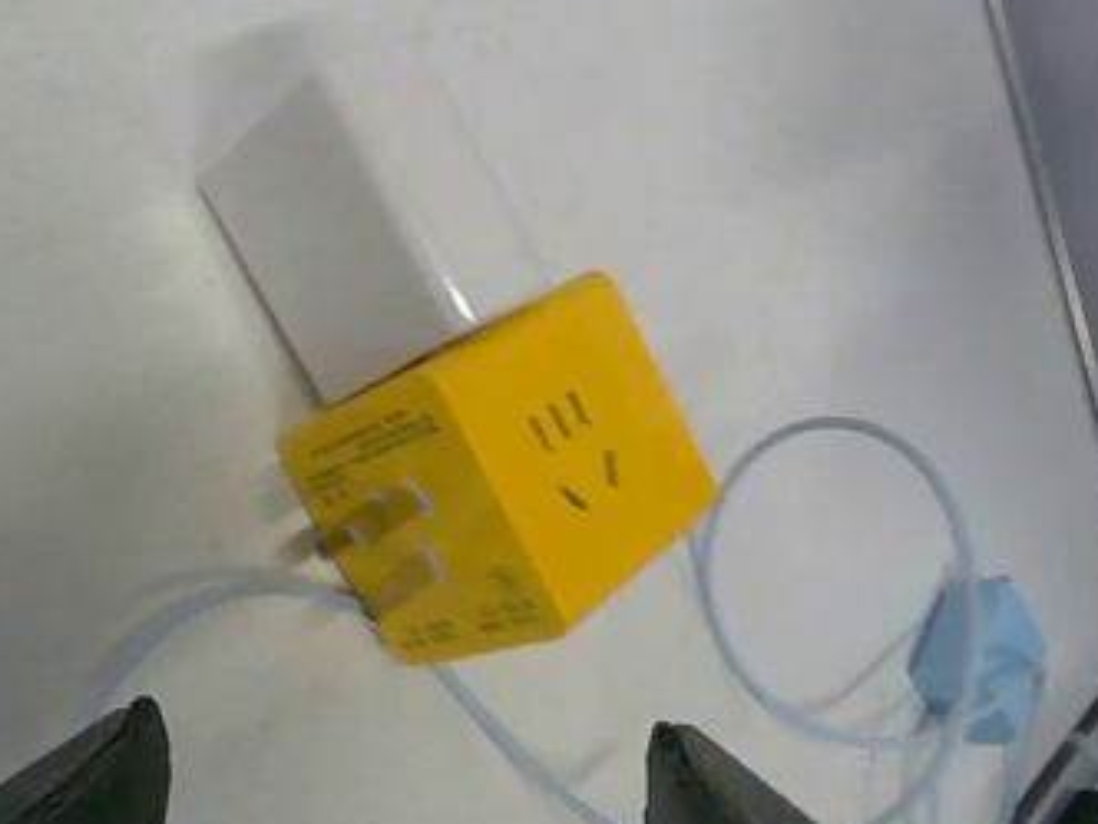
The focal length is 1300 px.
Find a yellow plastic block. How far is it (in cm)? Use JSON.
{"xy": [484, 491], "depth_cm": 24.9}
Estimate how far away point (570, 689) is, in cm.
34.5
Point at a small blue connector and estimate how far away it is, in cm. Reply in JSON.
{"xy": [1013, 646], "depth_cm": 45.2}
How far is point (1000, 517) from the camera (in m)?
0.508
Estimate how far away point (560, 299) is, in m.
0.266
